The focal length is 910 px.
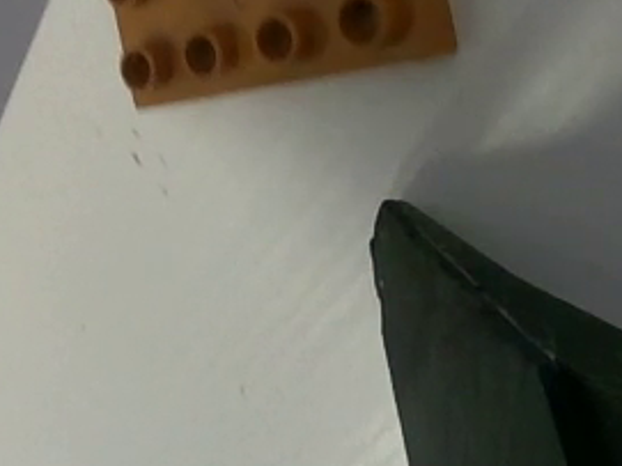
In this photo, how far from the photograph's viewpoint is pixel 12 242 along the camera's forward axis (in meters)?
0.208

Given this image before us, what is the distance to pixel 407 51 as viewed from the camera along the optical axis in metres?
0.133

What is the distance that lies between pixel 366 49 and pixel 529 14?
0.076 ft

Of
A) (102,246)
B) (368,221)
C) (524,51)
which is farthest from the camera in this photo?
(102,246)

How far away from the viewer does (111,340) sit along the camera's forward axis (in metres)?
0.197

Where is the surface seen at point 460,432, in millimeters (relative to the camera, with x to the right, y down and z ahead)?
(16, 22, 107)

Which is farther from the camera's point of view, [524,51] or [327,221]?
[327,221]

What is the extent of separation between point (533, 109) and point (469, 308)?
0.133 feet

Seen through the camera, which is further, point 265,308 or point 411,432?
point 265,308

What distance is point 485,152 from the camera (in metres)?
0.136

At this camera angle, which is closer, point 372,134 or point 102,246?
point 372,134

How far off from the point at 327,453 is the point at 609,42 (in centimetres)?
8.9

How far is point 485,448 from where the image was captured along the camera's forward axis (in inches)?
3.89

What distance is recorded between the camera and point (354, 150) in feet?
0.487

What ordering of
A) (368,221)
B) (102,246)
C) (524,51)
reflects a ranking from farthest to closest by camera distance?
(102,246)
(368,221)
(524,51)

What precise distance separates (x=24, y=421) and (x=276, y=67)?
126mm

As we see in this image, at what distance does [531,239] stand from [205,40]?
0.062 m

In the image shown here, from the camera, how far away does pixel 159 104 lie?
0.161 meters

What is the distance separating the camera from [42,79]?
0.186 meters

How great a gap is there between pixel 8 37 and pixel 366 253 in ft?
0.307

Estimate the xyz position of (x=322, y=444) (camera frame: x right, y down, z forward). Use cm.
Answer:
(0.2, 3.8, 17.1)

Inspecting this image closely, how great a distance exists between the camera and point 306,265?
0.528 feet

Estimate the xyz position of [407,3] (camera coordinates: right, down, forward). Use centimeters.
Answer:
(1.4, -3.3, 12.9)
